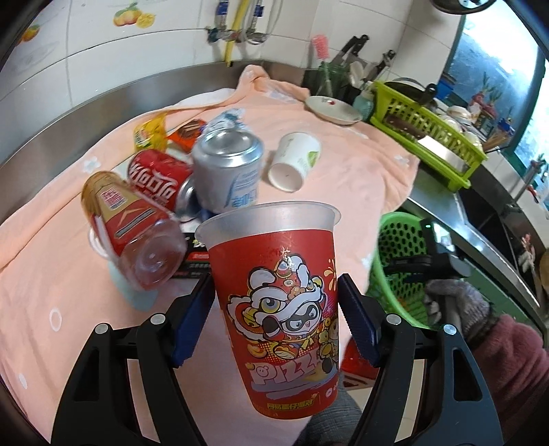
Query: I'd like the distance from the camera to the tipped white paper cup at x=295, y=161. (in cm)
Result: 27.9 centimetres.
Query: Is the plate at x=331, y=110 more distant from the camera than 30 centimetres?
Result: Yes.
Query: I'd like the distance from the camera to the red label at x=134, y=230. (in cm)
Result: 12.5 centimetres.
